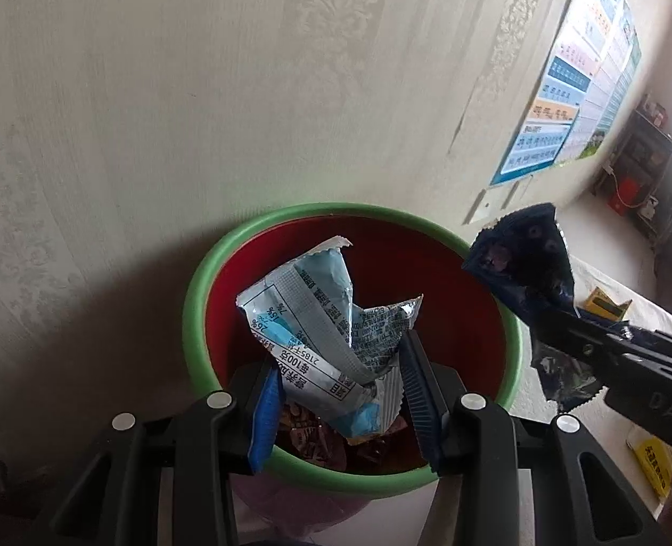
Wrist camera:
the spot at pixel (x=482, y=331) depth from viewpoint - 9.8 in
closer: the spot at pixel (x=442, y=213) or the bin @ (x=197, y=294) - the bin @ (x=197, y=294)
distance from the spot at pixel (x=442, y=213) to the bin @ (x=197, y=294) - 16.8 in
closer: the spot at pixel (x=97, y=67) or the spot at pixel (x=212, y=30) - the spot at pixel (x=97, y=67)
point-to-point distance the spot at pixel (x=336, y=218)–the spot at pixel (x=482, y=331) - 6.4 in
